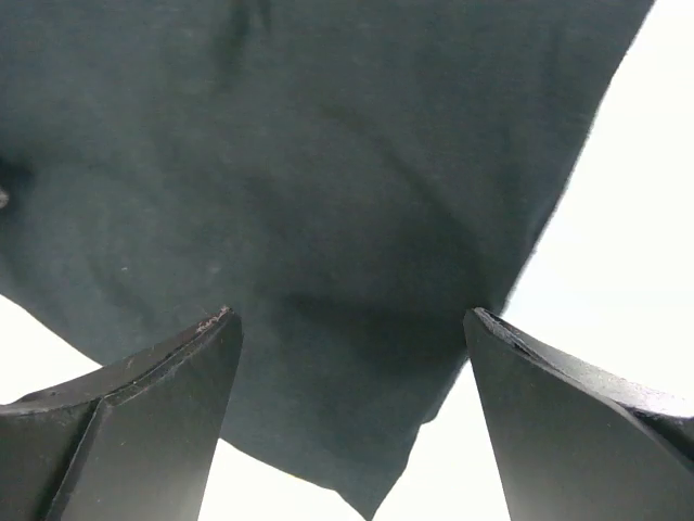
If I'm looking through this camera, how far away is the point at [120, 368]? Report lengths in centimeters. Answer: 9.1 centimeters
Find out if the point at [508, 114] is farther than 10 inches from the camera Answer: No
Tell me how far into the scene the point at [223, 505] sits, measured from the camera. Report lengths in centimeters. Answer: 27.9 centimeters
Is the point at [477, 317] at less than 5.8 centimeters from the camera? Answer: No
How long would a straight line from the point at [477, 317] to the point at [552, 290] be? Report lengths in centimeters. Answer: 4.0 centimeters
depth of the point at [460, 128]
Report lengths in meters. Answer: 0.127 meters
